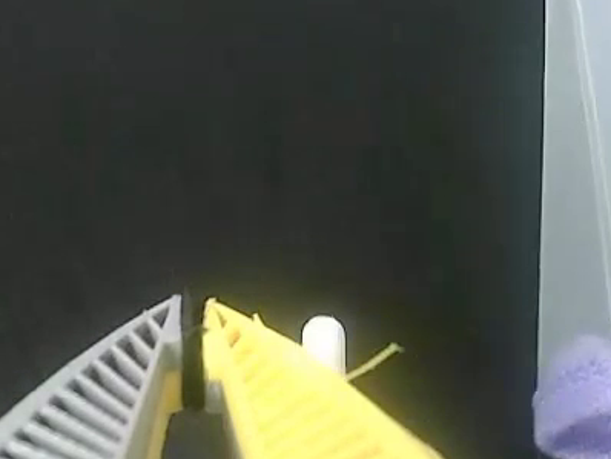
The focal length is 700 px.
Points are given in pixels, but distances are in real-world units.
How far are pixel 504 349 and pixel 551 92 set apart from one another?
0.098 metres

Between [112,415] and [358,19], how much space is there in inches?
8.52

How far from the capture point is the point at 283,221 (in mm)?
229

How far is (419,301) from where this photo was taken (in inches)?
8.18

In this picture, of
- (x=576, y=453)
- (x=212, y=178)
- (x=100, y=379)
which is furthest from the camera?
(x=212, y=178)

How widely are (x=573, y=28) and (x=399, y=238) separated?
0.364ft

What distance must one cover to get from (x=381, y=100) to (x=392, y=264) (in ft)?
0.226

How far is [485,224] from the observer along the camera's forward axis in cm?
21.9

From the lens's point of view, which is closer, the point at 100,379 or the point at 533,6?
the point at 100,379

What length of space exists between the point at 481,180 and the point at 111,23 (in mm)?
172

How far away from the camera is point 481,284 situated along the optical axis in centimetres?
20.8

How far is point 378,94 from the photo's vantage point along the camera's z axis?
256 millimetres

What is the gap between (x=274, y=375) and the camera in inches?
4.37

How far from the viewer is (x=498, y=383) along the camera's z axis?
0.192 metres

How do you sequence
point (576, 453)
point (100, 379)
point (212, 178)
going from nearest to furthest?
point (100, 379) → point (576, 453) → point (212, 178)

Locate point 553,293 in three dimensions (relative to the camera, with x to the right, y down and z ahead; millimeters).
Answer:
(69, 18, 201)

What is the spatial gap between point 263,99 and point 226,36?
0.136ft

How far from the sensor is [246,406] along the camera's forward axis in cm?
10.3

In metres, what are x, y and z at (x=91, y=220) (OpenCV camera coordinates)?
(-0.074, -0.003, 0.238)

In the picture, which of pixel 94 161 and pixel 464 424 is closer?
pixel 464 424

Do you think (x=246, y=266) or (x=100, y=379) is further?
(x=246, y=266)

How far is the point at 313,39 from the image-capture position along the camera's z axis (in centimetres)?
27.6

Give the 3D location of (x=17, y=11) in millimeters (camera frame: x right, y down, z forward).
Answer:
(-131, -99, 309)
